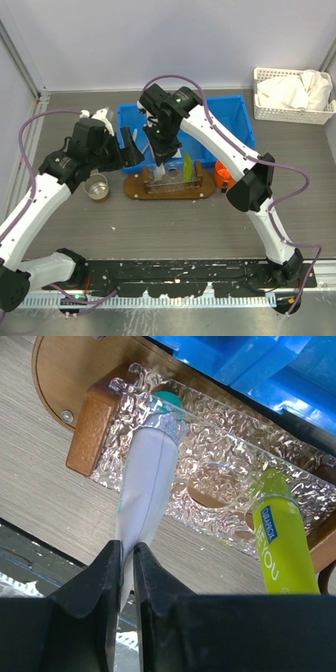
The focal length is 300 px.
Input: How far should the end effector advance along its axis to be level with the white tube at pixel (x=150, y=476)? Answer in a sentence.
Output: Counting only the direction the gripper points, the white tube at pixel (x=150, y=476) is ahead of the jaw tips by 3 centimeters.
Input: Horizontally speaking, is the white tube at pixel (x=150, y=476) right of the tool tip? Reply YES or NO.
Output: YES
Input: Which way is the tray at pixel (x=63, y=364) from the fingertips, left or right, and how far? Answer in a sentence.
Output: The off-center distance of the tray at pixel (x=63, y=364) from the gripper centerline is 5 centimeters left.
